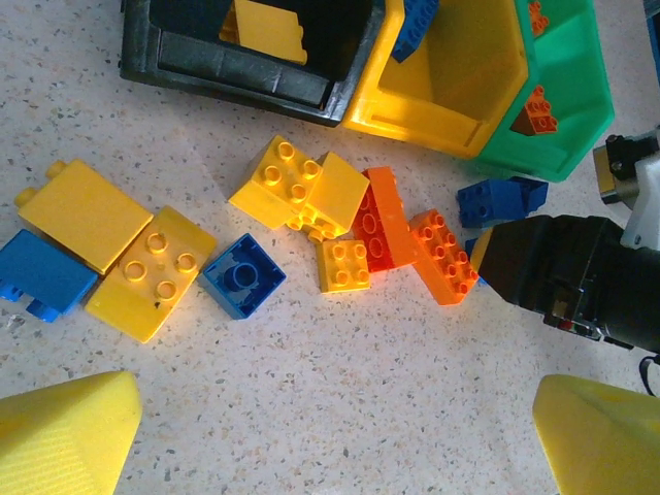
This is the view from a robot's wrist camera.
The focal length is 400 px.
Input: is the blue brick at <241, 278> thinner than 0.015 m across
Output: No
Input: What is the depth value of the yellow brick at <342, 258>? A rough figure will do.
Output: 0.25 m
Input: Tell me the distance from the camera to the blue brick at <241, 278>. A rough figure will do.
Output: 0.20 m
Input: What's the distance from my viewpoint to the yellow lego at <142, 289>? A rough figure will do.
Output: 0.18 m
